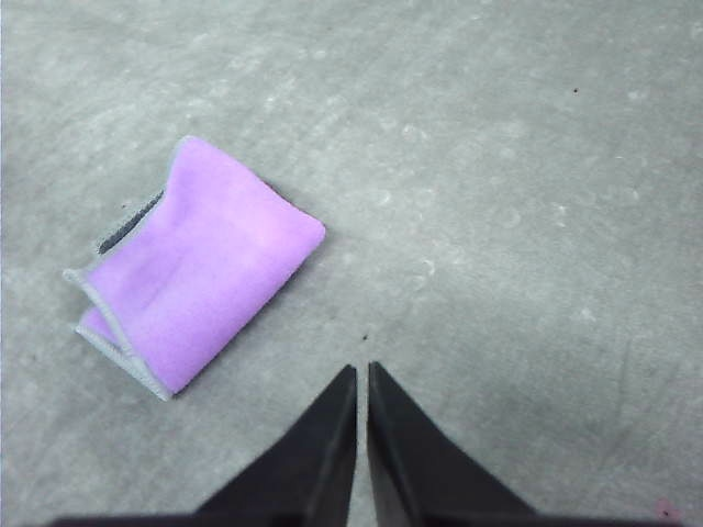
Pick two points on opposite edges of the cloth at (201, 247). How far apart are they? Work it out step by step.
True size: about 13.9 cm
Endpoints: (107, 354), (261, 180)
Size in the image = sqrt((261 - 107)^2 + (354 - 180)^2) = 232 px
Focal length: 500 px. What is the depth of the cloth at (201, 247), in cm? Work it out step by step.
Depth = focal length * true size / size in the image = 500 * 13.9 / 232 = 30.0 cm
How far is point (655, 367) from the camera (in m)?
0.246
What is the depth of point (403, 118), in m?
0.373
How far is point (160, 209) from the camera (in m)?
0.336
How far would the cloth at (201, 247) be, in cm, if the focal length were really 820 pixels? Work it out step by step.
Depth = focal length * true size / size in the image = 820 * 13.9 / 232 = 49.1 cm
